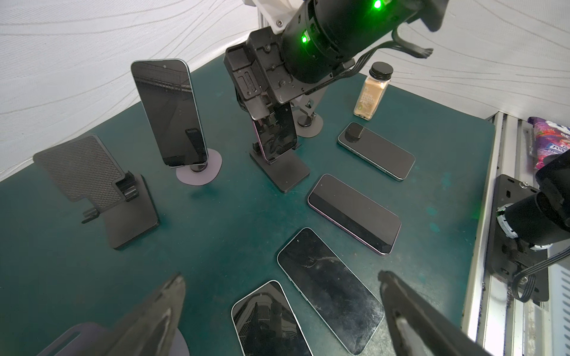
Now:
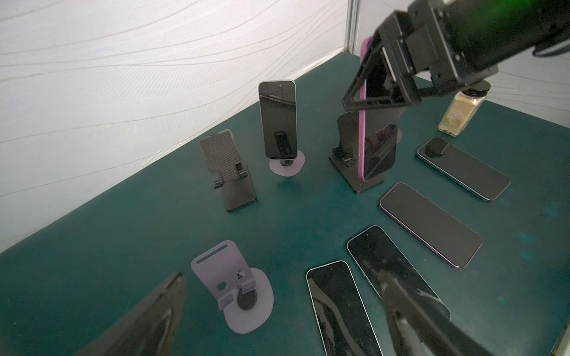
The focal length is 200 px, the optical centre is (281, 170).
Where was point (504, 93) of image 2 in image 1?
[401, 77]
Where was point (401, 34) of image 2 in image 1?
moved
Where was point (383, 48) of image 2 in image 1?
moved
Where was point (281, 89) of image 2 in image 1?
[167, 71]
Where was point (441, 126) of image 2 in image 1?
[356, 111]
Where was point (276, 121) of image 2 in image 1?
[169, 117]
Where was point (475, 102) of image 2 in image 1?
[382, 86]
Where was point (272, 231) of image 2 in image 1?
[184, 262]
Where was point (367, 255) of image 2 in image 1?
[300, 264]
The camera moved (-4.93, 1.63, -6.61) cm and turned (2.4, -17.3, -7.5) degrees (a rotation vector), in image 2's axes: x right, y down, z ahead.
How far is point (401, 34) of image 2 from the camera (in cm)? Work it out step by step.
Match in image 1: it moved, so can't triangulate
Depth by eye ≈ 14.9 cm
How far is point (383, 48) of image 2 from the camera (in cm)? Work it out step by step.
Match in image 1: it moved, so can't triangulate
Depth by eye ≈ 16.3 cm
